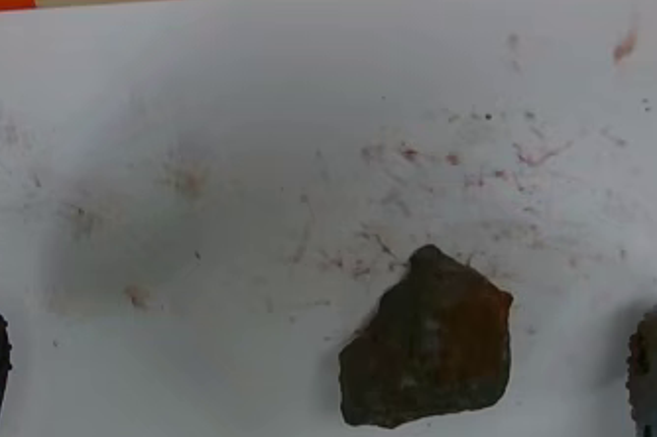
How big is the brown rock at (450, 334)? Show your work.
Real size ≈ 2.6 cm
Endpoints: (382, 426), (489, 282)
Size in pixels = sqrt((489 - 382)^2 + (426 - 282)^2) = 179 px
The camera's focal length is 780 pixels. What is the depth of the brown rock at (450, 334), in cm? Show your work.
Distance = focal length * real size / size in pixels = 780 * 2.6 / 179 = 11.3 cm
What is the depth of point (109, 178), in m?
0.117
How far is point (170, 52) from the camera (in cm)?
10.8
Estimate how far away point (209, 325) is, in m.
0.127
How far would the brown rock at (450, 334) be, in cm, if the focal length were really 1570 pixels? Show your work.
Distance = focal length * real size / size in pixels = 1570 * 2.6 / 179 = 22.8 cm
